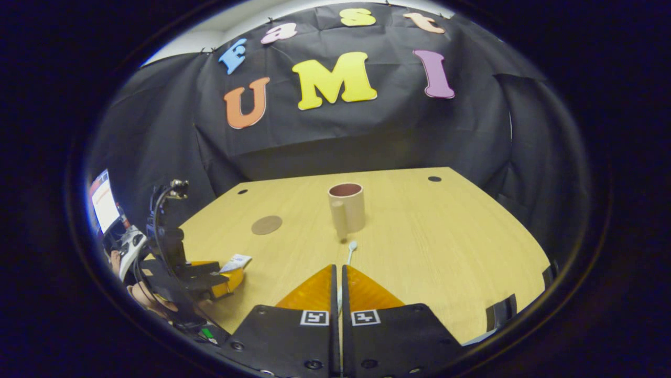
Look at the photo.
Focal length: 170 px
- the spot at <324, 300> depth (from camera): 8 centimeters
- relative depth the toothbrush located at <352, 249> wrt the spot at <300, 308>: 24 centimeters
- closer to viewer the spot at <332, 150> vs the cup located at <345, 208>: the cup located at <345, 208>
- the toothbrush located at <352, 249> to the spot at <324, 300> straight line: 24 centimeters
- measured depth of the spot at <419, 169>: 65 centimeters
